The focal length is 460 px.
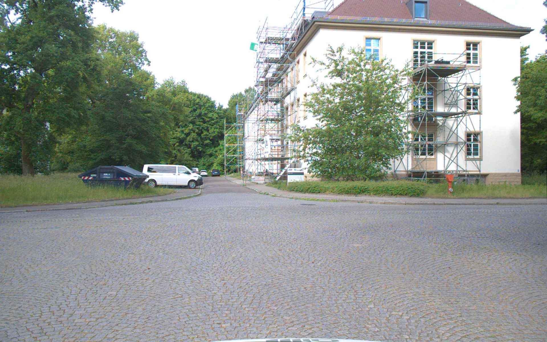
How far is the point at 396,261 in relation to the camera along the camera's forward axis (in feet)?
25.9

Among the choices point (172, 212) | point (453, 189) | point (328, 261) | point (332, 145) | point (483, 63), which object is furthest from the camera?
point (483, 63)

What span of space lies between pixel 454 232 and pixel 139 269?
25.1 ft

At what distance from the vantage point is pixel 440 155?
36438mm

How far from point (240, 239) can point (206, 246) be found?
41.3 inches

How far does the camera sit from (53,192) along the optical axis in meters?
22.7

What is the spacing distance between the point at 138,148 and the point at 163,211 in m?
37.9

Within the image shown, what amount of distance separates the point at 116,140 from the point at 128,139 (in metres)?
2.13

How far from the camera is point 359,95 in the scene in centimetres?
2917

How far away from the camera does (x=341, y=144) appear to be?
2892cm

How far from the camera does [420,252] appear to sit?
8705mm

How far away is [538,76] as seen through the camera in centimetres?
2782

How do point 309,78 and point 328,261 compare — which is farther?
point 309,78

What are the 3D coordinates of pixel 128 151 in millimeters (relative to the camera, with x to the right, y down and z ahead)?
(-18315, -1988, 56360)

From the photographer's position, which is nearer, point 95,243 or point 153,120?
point 95,243

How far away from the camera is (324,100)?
1379 inches

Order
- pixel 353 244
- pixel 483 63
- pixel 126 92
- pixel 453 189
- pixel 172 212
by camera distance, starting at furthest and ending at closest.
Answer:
1. pixel 126 92
2. pixel 483 63
3. pixel 453 189
4. pixel 172 212
5. pixel 353 244

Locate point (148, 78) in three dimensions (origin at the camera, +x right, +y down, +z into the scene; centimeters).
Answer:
(-1805, -1193, 6437)

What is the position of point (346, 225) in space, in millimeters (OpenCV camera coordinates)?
(1909, 1511, 12725)

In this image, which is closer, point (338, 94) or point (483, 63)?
point (338, 94)

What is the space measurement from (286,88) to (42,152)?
79.9ft

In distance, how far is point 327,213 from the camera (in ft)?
52.5

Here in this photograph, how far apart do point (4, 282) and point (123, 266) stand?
5.52 feet
